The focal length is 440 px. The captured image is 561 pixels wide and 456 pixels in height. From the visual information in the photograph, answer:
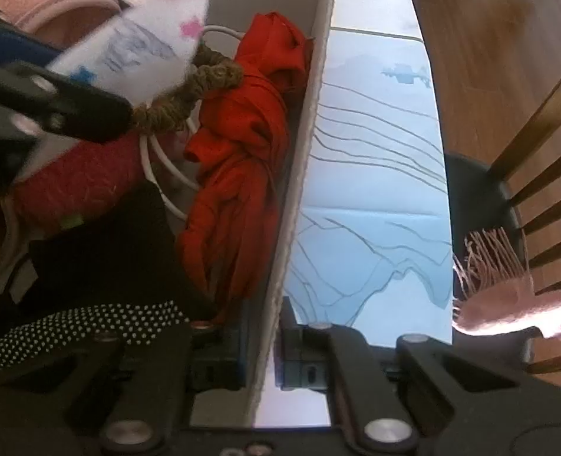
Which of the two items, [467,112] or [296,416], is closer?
[296,416]

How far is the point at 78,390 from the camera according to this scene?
6.3 centimetres

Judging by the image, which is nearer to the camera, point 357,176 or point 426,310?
point 426,310

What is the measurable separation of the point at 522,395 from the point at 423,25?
1526 millimetres

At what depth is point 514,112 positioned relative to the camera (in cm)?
121.7

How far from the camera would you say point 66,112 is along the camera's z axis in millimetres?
104

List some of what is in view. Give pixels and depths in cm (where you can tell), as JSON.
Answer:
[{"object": "red garment", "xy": [247, 119], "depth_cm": 18.2}, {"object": "brown scrunchie", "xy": [188, 89]}, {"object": "blue patterned mat", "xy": [365, 213], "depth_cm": 23.7}, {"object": "black dotted cloth", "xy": [105, 325]}, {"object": "pony pouch", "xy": [147, 42], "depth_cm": 12.3}]

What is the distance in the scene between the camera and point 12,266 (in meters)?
0.200

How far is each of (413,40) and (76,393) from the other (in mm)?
314

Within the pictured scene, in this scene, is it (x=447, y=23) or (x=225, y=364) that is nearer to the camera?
(x=225, y=364)

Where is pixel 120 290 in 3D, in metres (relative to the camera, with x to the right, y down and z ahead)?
(-0.064, 0.026, 0.166)

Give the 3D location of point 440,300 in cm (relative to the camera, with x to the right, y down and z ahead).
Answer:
(8.5, 3.9, 22.1)

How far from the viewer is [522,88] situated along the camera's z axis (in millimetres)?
1263

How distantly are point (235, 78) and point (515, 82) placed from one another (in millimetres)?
1423

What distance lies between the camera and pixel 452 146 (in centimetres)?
114.6

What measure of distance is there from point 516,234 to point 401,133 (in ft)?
1.415

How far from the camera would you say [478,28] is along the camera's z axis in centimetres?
135.8

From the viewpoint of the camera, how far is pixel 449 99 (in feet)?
3.966
